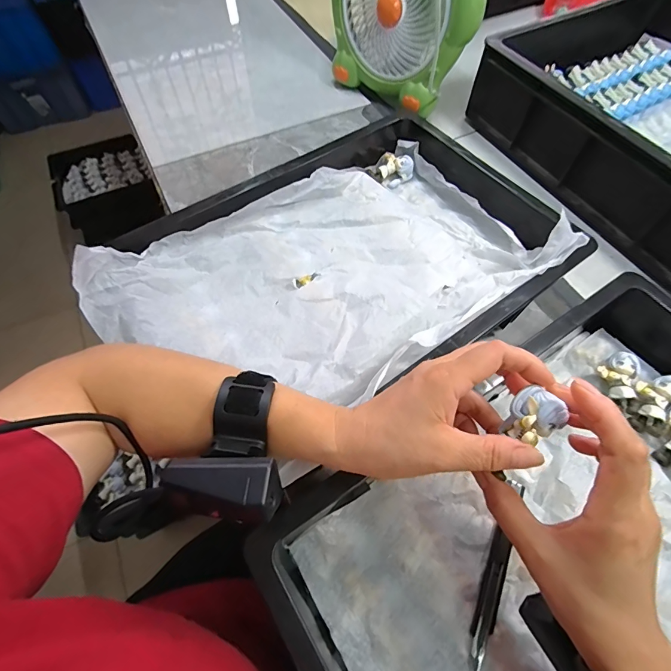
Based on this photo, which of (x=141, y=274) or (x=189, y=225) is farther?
(x=189, y=225)

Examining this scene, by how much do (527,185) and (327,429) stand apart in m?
0.56

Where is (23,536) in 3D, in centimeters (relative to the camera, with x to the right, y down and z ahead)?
(-16.0, 10.3, 19.2)

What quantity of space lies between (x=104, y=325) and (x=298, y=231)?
22.4cm

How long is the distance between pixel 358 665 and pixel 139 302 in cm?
35.2

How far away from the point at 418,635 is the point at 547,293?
0.40 metres

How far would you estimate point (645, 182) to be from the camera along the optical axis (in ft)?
1.50

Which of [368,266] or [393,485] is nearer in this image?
[393,485]

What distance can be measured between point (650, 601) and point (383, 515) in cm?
17.5

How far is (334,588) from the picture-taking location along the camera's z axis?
299 mm

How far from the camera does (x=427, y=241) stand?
41.6cm

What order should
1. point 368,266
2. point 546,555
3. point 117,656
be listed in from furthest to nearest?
point 368,266 → point 546,555 → point 117,656

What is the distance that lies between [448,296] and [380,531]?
8.91 inches

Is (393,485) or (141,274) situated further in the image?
(141,274)

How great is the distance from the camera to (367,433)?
0.721 feet

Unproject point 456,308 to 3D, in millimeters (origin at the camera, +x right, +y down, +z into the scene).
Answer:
(120, -27, 369)

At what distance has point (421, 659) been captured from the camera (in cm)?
27.4

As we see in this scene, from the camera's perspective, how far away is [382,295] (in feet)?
1.20

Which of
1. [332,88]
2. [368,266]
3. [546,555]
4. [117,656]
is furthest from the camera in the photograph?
[332,88]

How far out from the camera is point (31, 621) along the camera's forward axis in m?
0.17

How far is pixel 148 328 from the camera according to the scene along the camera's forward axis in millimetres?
344

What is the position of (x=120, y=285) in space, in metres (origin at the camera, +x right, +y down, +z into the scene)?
(-0.212, -0.049, 0.367)

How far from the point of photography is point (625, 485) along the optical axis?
18.8cm
